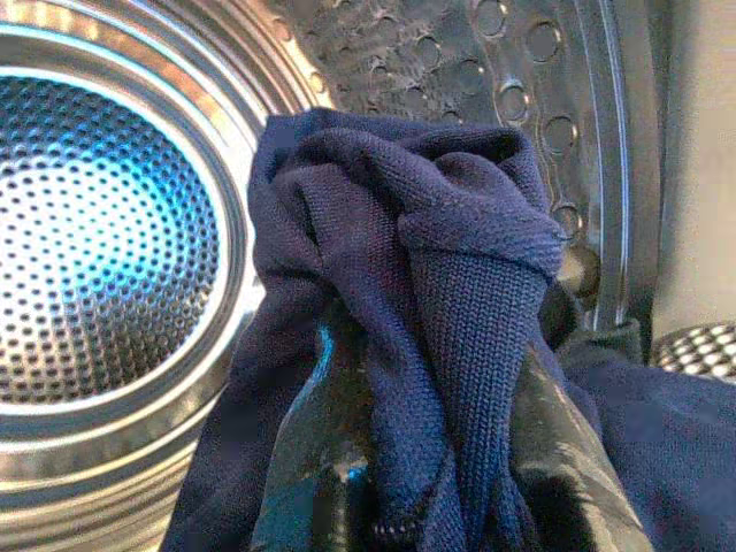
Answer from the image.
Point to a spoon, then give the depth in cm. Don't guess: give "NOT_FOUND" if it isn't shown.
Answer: NOT_FOUND
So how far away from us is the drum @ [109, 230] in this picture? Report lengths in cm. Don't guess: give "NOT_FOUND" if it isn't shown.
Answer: 48.4 centimetres
